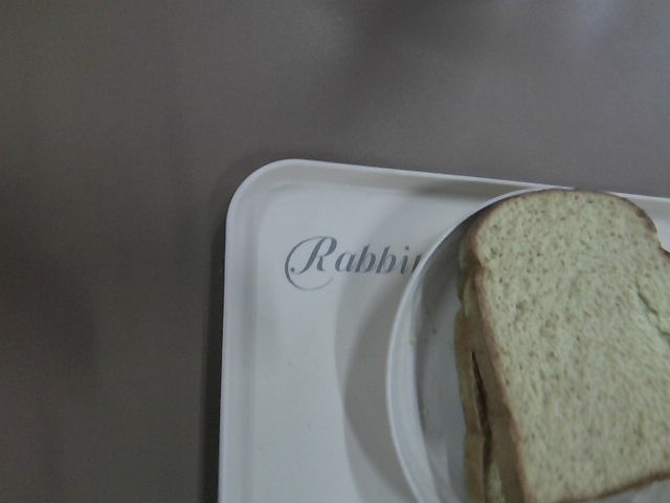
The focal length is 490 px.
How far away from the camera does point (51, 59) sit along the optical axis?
0.222 metres

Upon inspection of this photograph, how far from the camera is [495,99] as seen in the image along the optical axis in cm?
29.4

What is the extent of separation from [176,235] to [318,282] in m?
0.072

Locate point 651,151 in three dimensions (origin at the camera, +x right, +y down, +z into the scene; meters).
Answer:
(0.212, -0.069, 0.326)

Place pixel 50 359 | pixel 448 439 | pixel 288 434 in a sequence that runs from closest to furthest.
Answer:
pixel 50 359 < pixel 288 434 < pixel 448 439

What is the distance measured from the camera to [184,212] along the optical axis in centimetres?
23.1

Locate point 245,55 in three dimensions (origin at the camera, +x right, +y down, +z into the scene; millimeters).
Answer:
(-46, -102, 250)

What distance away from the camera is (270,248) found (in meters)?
0.239

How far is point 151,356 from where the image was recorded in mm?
218

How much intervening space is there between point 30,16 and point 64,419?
0.182 metres

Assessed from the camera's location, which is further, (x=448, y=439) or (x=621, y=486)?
(x=448, y=439)

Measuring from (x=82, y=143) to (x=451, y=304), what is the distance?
0.652 feet

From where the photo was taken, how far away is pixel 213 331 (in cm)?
22.7

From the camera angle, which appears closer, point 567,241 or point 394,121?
point 567,241

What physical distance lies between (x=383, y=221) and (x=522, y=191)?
0.088 m

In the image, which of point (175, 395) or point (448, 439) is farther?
point (448, 439)

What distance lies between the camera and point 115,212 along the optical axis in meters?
0.222

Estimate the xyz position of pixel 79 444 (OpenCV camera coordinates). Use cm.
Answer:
(-10.8, 8.0, 20.5)

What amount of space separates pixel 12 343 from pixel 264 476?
123mm

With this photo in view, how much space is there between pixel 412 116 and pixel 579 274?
0.397 feet

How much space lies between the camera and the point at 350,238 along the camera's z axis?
0.828 ft

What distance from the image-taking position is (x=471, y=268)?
0.236 metres

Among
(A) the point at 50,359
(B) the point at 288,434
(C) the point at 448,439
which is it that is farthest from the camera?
(C) the point at 448,439
